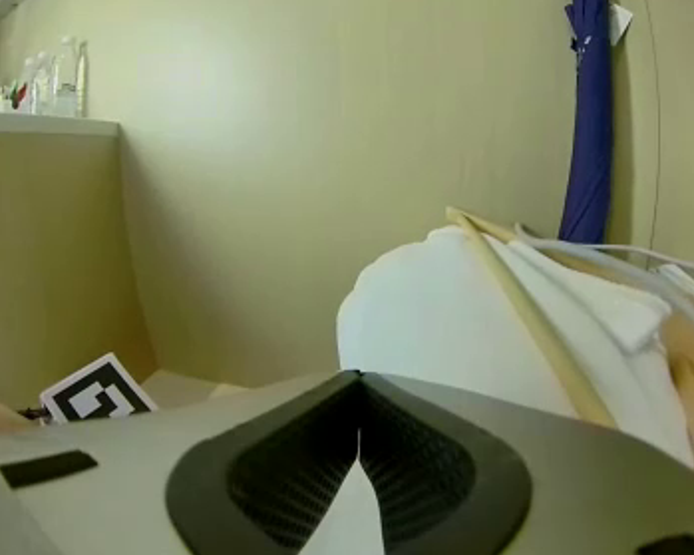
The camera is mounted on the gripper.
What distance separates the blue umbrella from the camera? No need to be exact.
0.27 metres

